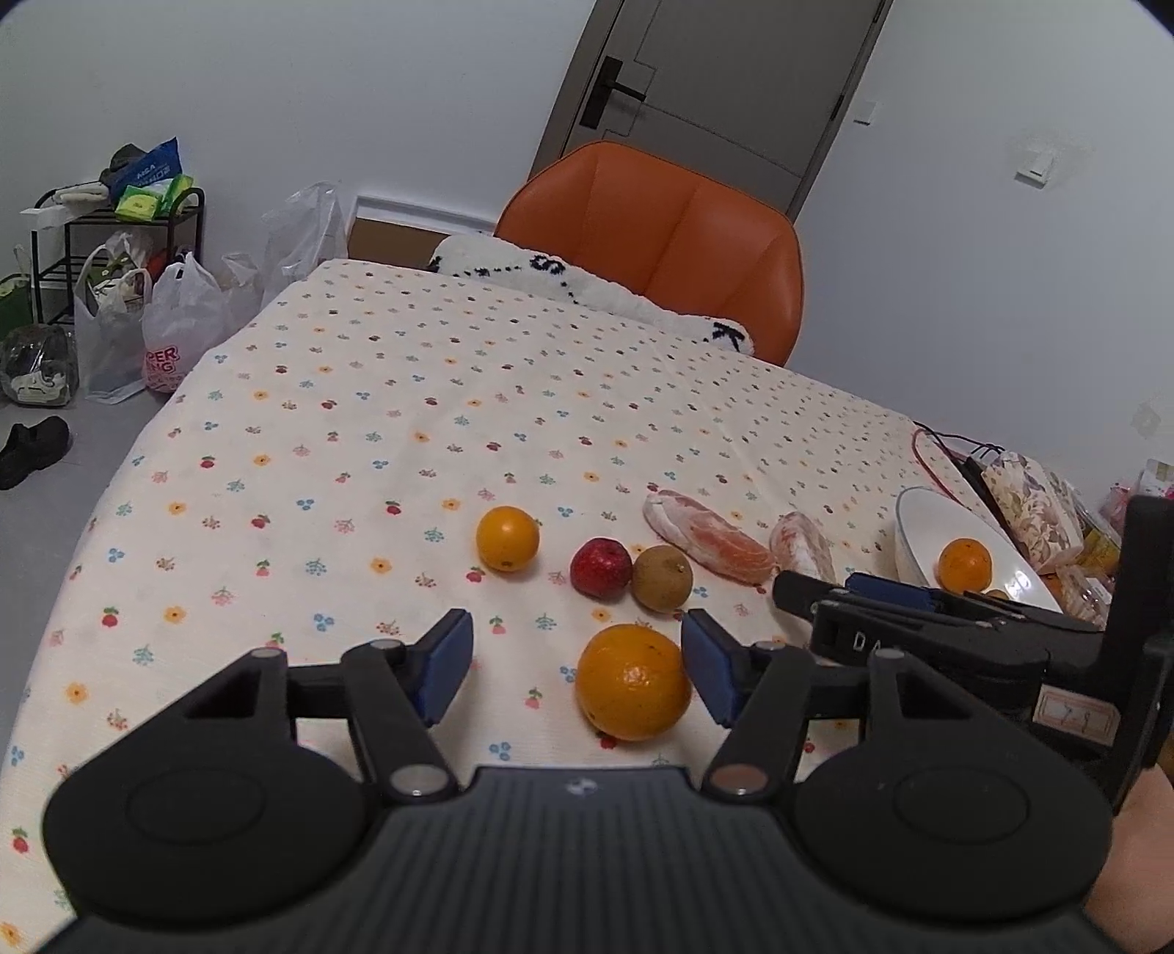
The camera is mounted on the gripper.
> Before I do anything, I need to know how wide the red fruit at x=601, y=568 is.
Roughly 2.4 cm.
> Length of the straight line joining the rack at x=185, y=213 and the red fruit at x=601, y=568?
Roughly 169.8 cm.
> What's the camera's distance to the red fruit at x=601, y=568?
Roughly 21.5 cm.
> Looking at the small brown fruit at x=662, y=574, how wide is it?
Roughly 2.5 cm.
> When you look at this photo, can you tell me which of the two, the rack or the white plate, is positioned farther away from the camera that took it?
The rack.
